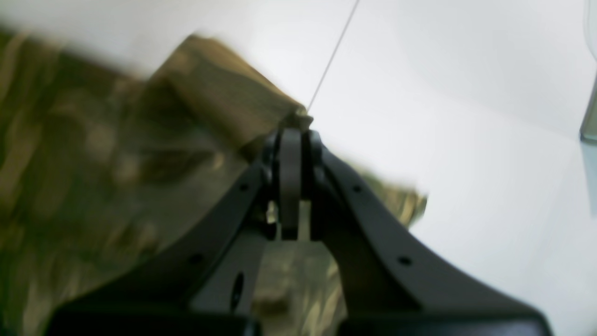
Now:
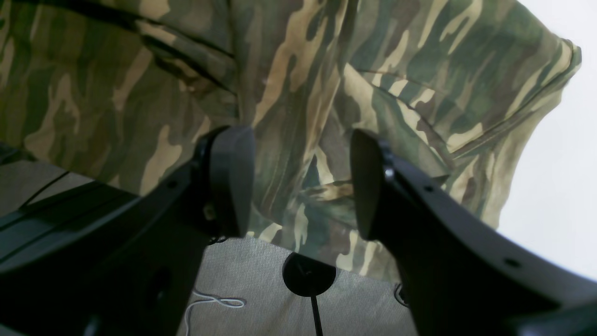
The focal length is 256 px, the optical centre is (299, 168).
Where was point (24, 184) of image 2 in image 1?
out of view
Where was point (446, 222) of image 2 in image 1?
on the gripper
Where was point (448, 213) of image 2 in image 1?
on the gripper
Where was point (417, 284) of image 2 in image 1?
on the gripper
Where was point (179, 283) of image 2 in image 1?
on the gripper
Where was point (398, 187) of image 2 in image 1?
on the gripper
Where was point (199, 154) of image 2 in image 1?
on the gripper
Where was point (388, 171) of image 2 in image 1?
on the gripper
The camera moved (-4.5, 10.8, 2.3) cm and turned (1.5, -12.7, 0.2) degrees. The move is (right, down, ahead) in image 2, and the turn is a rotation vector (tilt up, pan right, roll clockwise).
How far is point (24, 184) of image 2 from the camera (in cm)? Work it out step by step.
Same point in image 1: out of view, so can't triangulate
Depth ≈ 85.8 cm
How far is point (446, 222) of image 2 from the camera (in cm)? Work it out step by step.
Same point in image 1: it moves with the camera, so can't triangulate
Depth ≈ 6.2 cm
